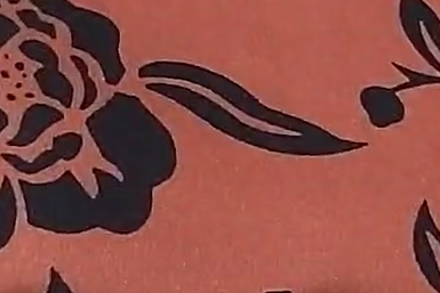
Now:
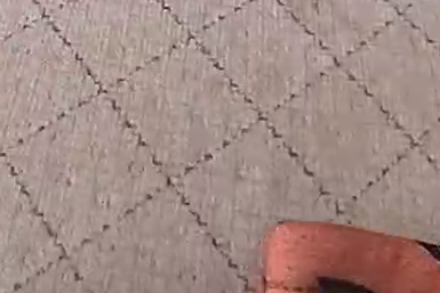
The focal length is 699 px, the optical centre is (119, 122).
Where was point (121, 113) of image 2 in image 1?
out of view
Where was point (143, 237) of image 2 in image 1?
out of view
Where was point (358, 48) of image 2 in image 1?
out of view
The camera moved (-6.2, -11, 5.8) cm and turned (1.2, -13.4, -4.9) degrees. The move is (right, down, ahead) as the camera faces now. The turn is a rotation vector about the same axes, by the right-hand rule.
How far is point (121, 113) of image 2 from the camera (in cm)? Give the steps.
Match in image 1: out of view, so can't triangulate
Depth by eye ≈ 19.1 cm
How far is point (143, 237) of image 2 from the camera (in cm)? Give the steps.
Match in image 1: out of view, so can't triangulate
Depth by eye ≈ 16.9 cm
